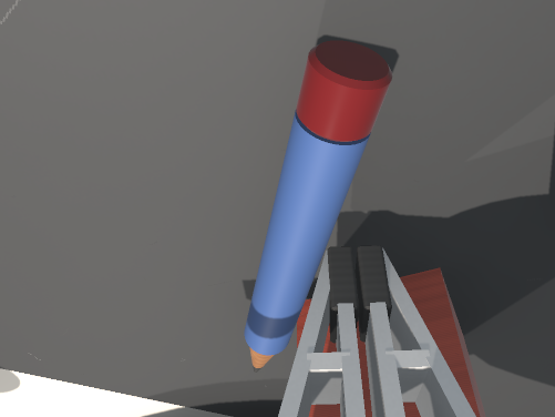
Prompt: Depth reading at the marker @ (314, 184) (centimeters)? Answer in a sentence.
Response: It's 8.8 centimetres away.

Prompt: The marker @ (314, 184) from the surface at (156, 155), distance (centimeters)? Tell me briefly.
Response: Roughly 3.8 centimetres.

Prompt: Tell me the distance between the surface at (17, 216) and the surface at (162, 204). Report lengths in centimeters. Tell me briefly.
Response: Roughly 3.8 centimetres in a straight line.

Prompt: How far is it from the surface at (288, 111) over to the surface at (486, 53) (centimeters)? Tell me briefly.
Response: Roughly 4.0 centimetres.

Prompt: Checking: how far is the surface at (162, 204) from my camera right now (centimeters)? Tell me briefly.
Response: Looks like 11.5 centimetres.

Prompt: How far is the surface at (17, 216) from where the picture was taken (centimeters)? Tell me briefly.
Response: Approximately 12.0 centimetres.

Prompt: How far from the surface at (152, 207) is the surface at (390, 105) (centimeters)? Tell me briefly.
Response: 6.4 centimetres or so.

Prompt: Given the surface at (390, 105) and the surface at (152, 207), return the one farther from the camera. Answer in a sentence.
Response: My answer is the surface at (152, 207).

